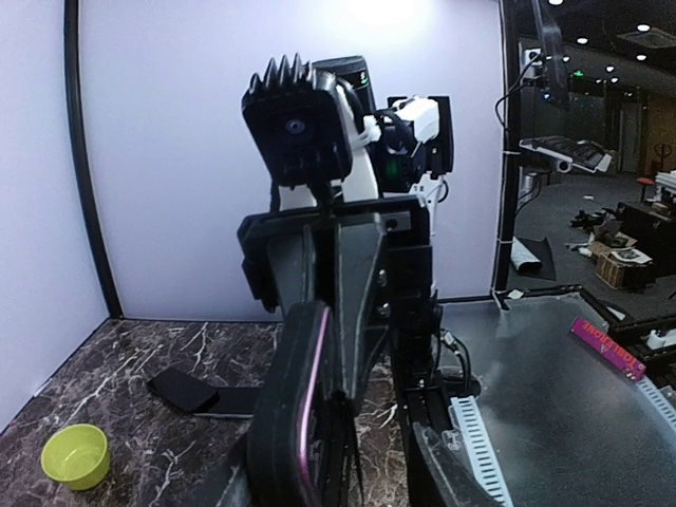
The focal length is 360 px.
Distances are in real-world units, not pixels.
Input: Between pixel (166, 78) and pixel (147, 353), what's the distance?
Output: Roughly 23.8 inches in a straight line.
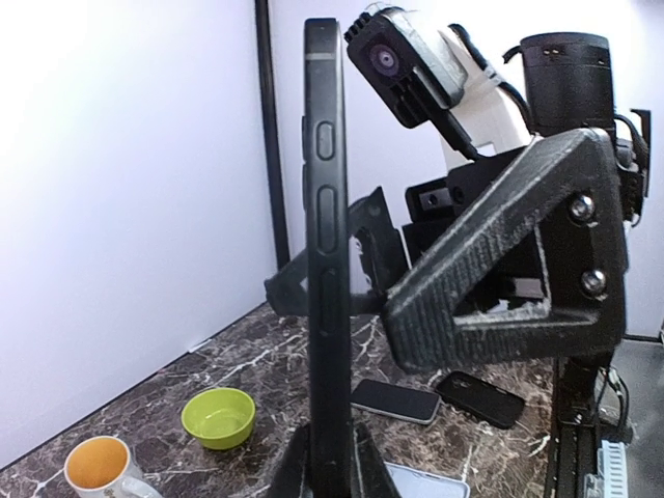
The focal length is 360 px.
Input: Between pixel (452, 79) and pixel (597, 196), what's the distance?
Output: Roughly 3.0 inches in a straight line.
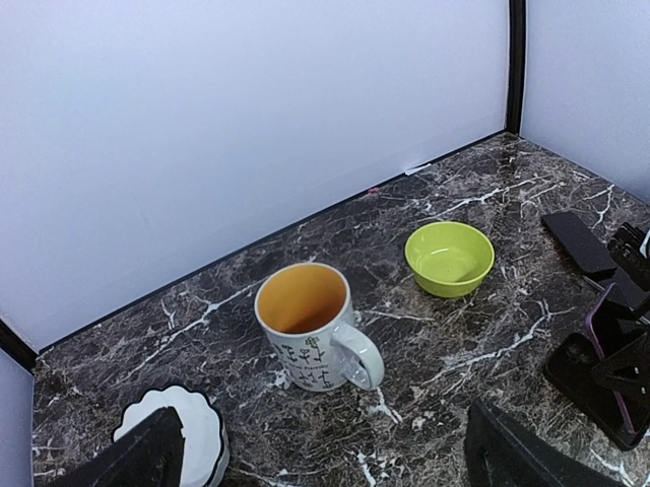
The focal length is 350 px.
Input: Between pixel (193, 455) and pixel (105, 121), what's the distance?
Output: Roughly 16.7 inches in a straight line.
